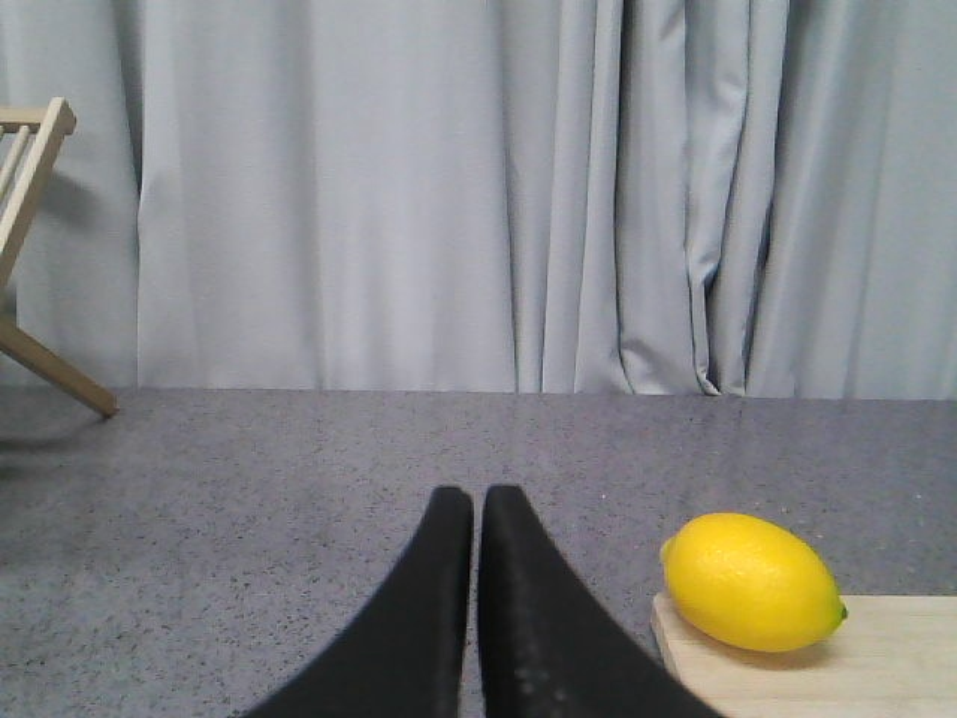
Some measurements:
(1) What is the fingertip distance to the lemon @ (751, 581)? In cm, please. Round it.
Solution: approximately 30 cm
